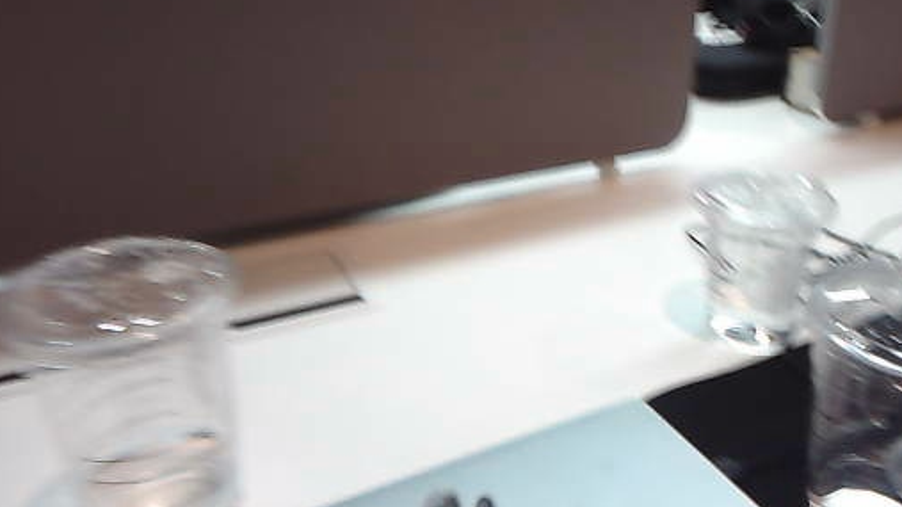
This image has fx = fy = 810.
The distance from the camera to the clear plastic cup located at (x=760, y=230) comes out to 0.52 metres.
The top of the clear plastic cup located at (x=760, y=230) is 0.11 metres above the work surface.
